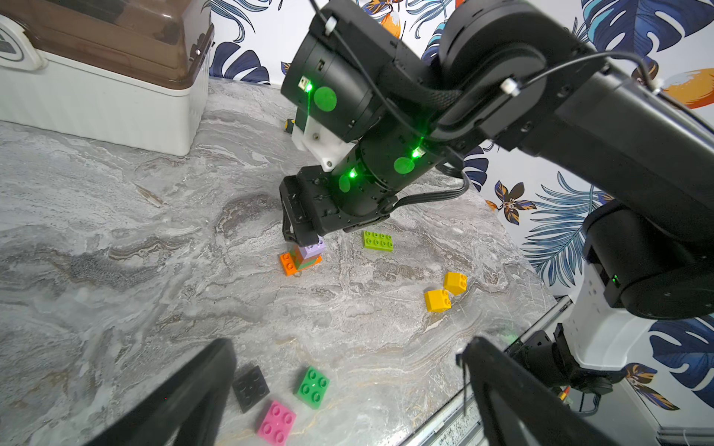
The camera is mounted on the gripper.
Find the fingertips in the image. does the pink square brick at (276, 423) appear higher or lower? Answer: lower
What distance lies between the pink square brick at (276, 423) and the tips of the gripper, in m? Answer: 0.265 metres
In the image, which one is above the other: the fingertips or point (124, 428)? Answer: the fingertips
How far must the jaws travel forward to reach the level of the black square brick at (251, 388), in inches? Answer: 4.2 inches
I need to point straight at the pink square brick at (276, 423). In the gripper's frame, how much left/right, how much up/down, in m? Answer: left 0.083 metres, then down 0.237 metres
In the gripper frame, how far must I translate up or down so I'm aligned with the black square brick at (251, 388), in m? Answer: down 0.209 metres
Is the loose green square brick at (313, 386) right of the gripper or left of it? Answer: left
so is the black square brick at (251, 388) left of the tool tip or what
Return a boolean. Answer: true
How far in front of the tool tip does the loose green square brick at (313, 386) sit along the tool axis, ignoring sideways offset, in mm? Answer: 123 millimetres
